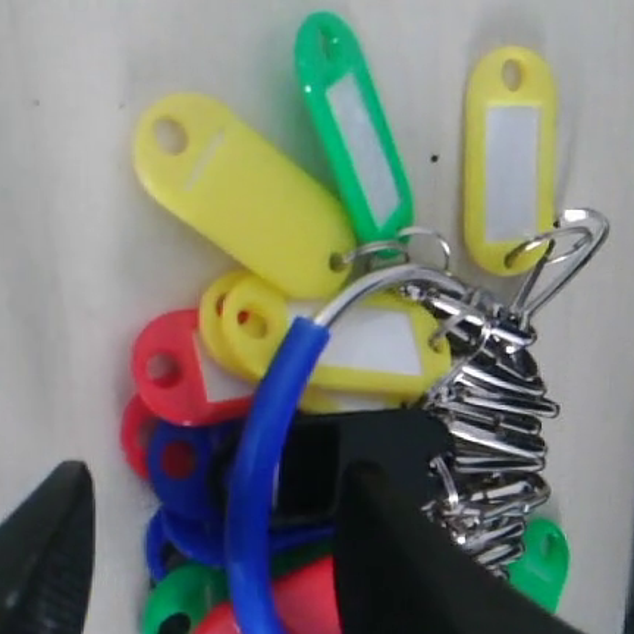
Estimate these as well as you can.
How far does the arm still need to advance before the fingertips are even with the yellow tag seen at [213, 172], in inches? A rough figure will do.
1 in.
